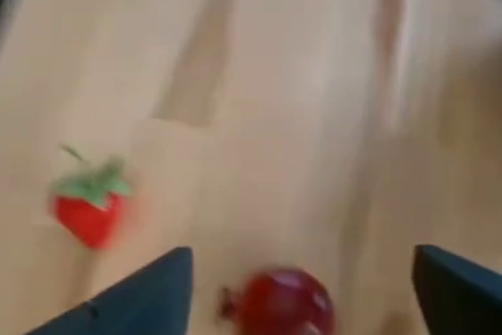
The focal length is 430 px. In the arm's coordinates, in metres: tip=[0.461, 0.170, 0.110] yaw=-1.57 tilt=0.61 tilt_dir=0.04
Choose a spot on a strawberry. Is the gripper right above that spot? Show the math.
Strawberry: at (87, 209)
Where the gripper would land: (299, 275)
Gap right in the picture ≈ -0.097 m
Gap up in the picture ≈ 0.030 m
Picture right, in the arm's axes = (cos(yaw), sin(yaw)) = (cos(-1.57), sin(-1.57)) = (0.001, -1.000)
Picture up, in the arm's axes = (-sin(yaw), cos(yaw)) = (1.000, 0.001)
Move = gap right · picture right + gap up · picture up = -0.097 · (0.001, -1.000) + 0.030 · (1.000, 0.001) = (0.030, 0.097) m
New position = tip + move = (0.461, 0.170) + (0.030, 0.097) = (0.491, 0.267) m
Distance to move = √(0.030² + 0.097²) = 0.102 m
Lined up (within 0.02 m)? 0.102 ≥ 0.02, so no
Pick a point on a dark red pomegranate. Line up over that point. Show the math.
Dark red pomegranate: at (282, 319)
Where the gripper would land: (299, 275)
Gap right in the picture ≈ -0.008 m
Gap up in the picture ≈ -0.018 m
Picture right, in the arm's axes = (cos(yaw), sin(yaw)) = (cos(-1.57), sin(-1.57)) = (0.001, -1.000)
Picture up, in the arm's axes = (-sin(yaw), cos(yaw)) = (1.000, 0.001)
Move = gap right · picture right + gap up · picture up = -0.008 · (0.001, -1.000) + (-0.018) · (1.000, 0.001) = (-0.018, 0.008) m
New position = tip + move = (0.461, 0.170) + (-0.018, 0.008) = (0.443, 0.178) m
Distance to move = √((-0.018)² + 0.008²) = 0.01970 m
Lined up already (within 0.02 m)? 0.01970 < 0.02, so yes
